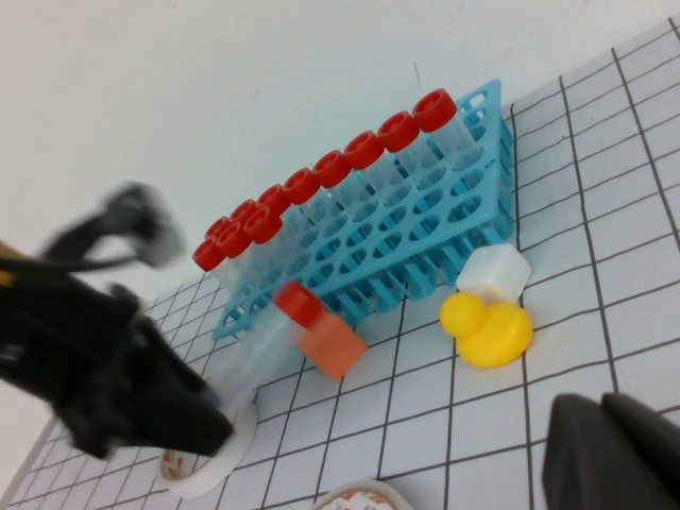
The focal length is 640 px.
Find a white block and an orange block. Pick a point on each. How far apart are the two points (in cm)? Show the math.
White block: at (491, 272), depth ≈ 39.2 cm
Orange block: at (329, 345), depth ≈ 44.6 cm
Offset in the image plane ≈ 11.1 cm
Depth offset = 44.6 - 39.2 = 5.4 cm
Straight-line distance = √(offset in the image plane² + depth offset²) = √(11.1² + 5.4²) = 12.3 cm
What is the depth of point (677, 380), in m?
0.298
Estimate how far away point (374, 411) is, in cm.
40.9
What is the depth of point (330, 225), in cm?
52.4
